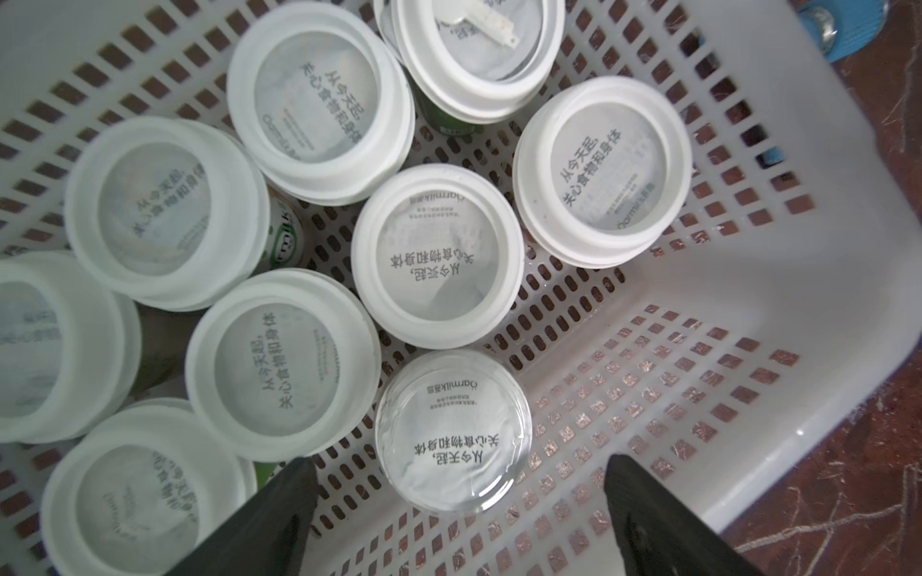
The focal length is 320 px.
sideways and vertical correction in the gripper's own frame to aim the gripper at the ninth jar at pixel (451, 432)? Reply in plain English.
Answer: The alignment correction needed for the ninth jar at pixel (451, 432) in the end effector's frame is 4 mm left and 36 mm down.
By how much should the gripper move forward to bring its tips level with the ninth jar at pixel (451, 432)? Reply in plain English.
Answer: The along-axis distance from the fingertips to the ninth jar at pixel (451, 432) works out to 43 mm.
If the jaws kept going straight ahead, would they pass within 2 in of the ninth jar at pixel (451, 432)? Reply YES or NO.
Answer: YES
